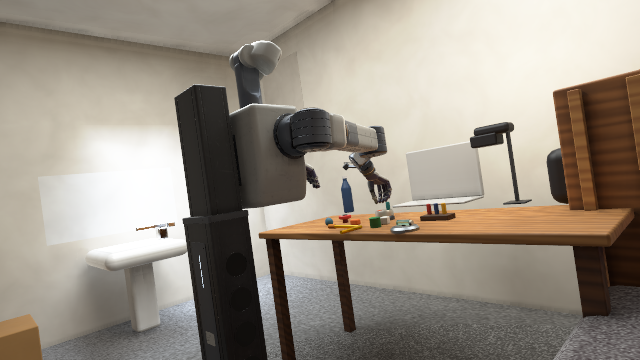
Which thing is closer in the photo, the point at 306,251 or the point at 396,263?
the point at 396,263

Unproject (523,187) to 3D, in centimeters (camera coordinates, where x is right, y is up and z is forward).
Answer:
(126.3, -4.7, 229.3)

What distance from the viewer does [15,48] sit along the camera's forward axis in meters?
2.91

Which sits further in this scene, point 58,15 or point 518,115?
point 58,15

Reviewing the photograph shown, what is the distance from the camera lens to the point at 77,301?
301.9cm

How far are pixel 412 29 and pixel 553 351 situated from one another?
7.251 feet

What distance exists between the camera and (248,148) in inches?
37.76

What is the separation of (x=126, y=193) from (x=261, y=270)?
1673 millimetres

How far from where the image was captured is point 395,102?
9.529 ft

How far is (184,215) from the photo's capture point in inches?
145.49

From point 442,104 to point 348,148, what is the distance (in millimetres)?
1790

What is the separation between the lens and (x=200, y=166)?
935 millimetres

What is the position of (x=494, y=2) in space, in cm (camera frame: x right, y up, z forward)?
(109.2, 111.1, 231.3)

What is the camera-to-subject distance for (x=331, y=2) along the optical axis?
3.29 metres

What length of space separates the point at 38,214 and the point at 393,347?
2833mm

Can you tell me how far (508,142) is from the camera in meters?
1.75

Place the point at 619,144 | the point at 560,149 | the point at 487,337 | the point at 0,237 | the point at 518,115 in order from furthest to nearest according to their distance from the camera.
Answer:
1. the point at 0,237
2. the point at 518,115
3. the point at 487,337
4. the point at 560,149
5. the point at 619,144

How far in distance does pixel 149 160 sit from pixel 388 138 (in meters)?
2.25

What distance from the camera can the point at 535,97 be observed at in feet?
7.21

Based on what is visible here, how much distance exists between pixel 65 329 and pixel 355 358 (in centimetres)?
242.6

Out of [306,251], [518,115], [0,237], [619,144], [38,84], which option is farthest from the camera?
[306,251]

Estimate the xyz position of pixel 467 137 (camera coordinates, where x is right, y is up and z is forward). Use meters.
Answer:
(1.005, 0.289, 2.517)

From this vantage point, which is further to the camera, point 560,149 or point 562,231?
point 560,149
